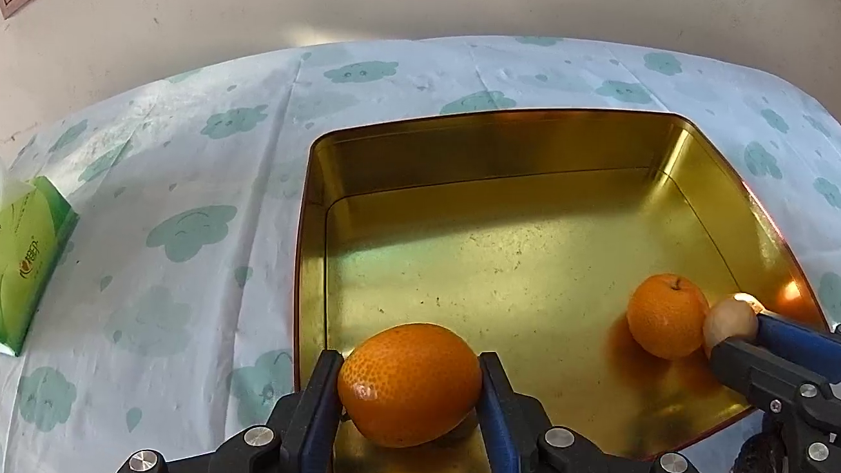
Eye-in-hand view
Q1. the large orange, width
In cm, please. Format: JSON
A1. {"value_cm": 3.9}

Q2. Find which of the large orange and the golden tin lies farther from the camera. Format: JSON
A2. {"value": "golden tin"}

